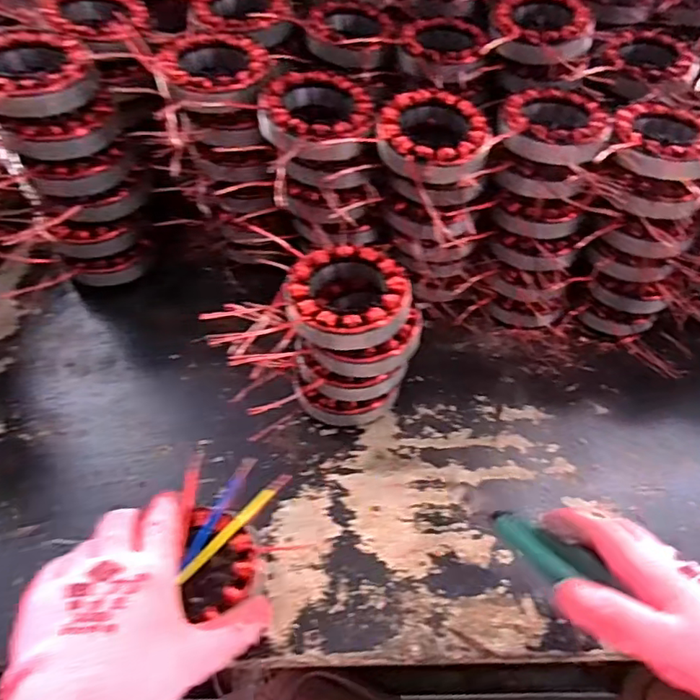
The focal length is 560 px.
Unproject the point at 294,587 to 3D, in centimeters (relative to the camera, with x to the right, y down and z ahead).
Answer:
(-3.5, 16.4, 39.2)

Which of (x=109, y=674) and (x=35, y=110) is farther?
(x=35, y=110)

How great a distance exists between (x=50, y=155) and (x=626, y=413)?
0.523m

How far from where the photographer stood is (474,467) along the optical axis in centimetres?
44.4

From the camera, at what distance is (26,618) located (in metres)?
0.307

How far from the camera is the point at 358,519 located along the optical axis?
421 mm

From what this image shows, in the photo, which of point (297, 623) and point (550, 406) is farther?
point (550, 406)

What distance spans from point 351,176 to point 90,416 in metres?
0.290

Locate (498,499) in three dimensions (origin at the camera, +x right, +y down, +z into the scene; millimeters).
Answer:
(119, 118, 425)

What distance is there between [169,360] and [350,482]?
20.7 centimetres

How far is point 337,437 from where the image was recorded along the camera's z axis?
46.7cm

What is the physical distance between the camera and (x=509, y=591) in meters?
0.379

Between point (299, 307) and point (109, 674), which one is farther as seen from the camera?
point (299, 307)

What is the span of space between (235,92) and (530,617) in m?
0.442

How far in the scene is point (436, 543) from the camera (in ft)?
1.327

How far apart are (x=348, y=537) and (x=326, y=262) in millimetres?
204

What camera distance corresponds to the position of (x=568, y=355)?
50.2cm

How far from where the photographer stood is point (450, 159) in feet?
1.334

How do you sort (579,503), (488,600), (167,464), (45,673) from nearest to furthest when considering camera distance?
1. (45,673)
2. (488,600)
3. (579,503)
4. (167,464)

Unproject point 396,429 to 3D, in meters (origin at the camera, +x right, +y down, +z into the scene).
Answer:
(0.043, 0.068, 0.467)

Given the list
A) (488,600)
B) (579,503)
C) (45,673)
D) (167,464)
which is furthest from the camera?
(167,464)

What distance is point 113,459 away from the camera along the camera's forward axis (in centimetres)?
46.0

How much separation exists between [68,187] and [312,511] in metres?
0.334
